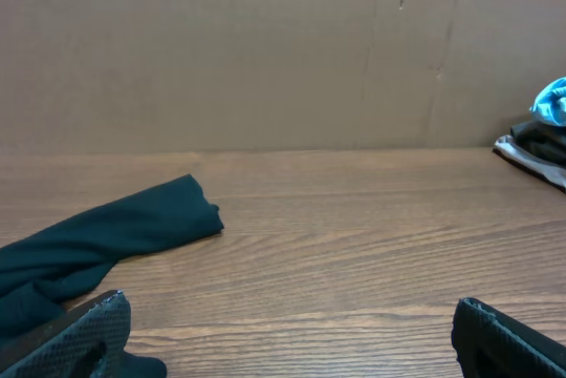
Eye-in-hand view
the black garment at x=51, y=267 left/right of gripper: left
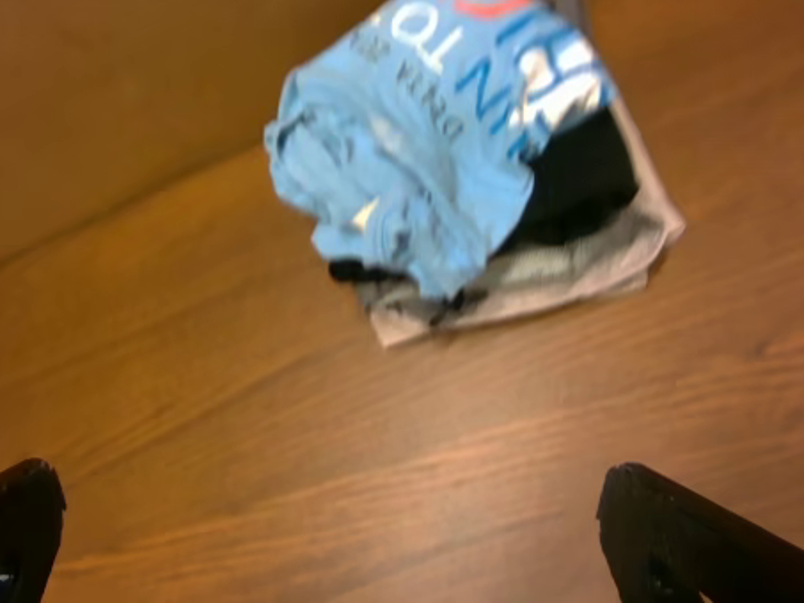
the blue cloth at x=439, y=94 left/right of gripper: right
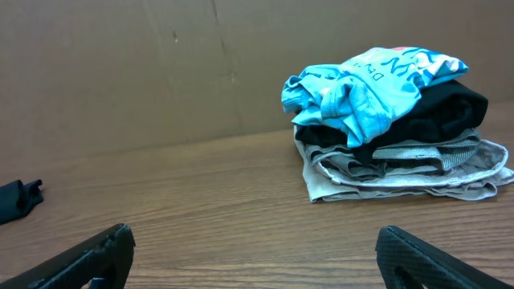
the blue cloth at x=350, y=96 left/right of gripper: right
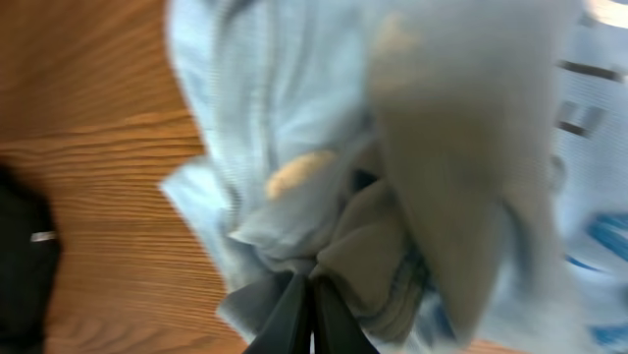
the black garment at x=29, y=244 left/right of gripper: left
